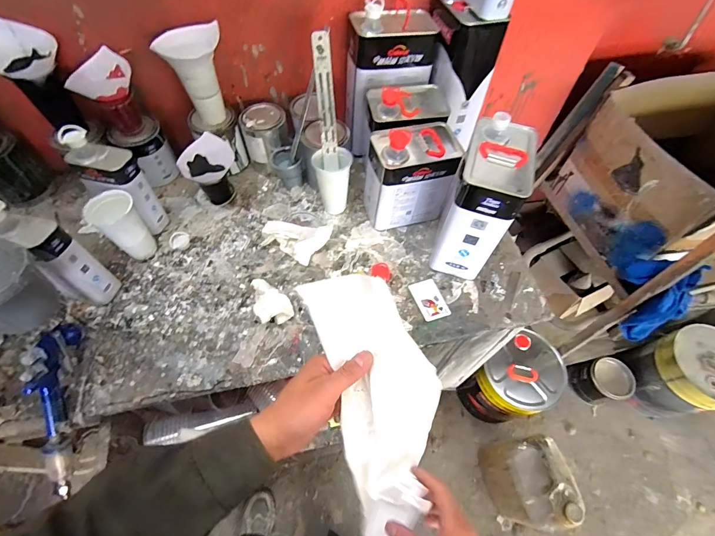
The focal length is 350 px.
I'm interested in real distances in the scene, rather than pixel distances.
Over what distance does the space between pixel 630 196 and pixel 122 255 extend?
1123 mm

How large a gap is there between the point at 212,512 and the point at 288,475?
42.87 inches

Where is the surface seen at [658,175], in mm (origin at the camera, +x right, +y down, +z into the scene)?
(625, -193, 735)

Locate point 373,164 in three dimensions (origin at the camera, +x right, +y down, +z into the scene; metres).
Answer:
(0.031, -0.204, 0.694)

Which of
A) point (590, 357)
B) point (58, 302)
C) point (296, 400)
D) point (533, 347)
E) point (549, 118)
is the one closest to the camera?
point (296, 400)

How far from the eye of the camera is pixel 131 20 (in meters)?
0.66

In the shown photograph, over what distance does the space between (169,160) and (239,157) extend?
0.16 metres

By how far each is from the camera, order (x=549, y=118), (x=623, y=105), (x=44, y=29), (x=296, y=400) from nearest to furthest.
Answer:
(x=296, y=400) → (x=44, y=29) → (x=623, y=105) → (x=549, y=118)

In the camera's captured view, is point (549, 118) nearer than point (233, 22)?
No

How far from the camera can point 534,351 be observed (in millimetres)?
1171

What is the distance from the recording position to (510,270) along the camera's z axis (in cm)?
75.3

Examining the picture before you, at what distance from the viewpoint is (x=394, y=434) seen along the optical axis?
408mm

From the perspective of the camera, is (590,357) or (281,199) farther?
(590,357)

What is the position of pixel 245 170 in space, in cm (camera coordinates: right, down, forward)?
(-28.6, -24.7, 89.8)

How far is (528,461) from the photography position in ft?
3.33

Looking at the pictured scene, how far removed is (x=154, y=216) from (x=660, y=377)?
1.59m

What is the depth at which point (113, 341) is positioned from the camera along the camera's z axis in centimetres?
64.6

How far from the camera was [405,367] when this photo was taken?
370 millimetres

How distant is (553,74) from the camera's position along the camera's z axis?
83.1 cm

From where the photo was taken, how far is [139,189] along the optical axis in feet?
2.26

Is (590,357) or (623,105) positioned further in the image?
(590,357)

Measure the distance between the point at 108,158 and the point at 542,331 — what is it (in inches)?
55.95

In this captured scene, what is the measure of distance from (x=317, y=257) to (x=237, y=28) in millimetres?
483
